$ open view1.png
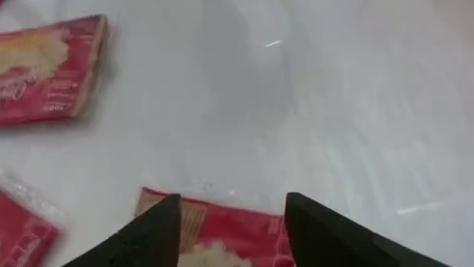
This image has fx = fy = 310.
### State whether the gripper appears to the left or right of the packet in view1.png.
right

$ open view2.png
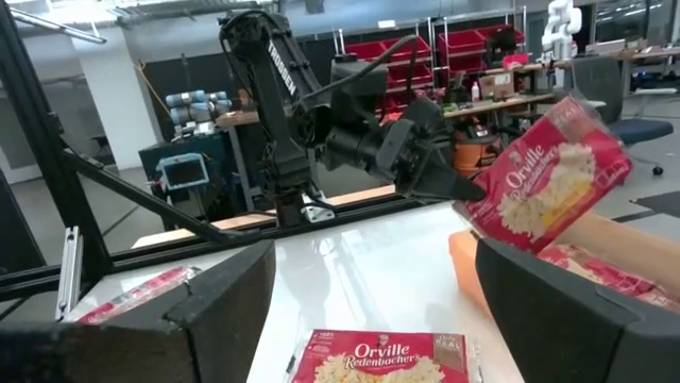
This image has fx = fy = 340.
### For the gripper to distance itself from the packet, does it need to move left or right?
left

